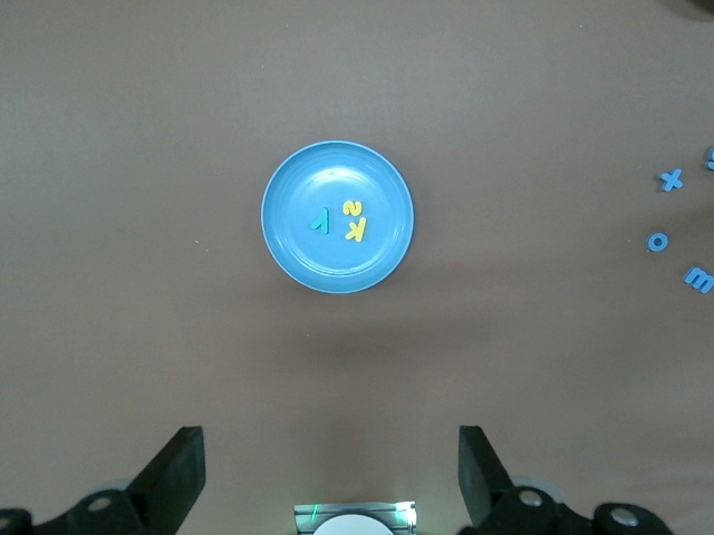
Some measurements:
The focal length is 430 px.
The forward offset of the blue plate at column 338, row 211 from the gripper's fingertips along the gripper's pointing direction is 422 mm.
In the gripper's frame, the blue plate sits relative to its pointing line, up or down, at 107 mm up.
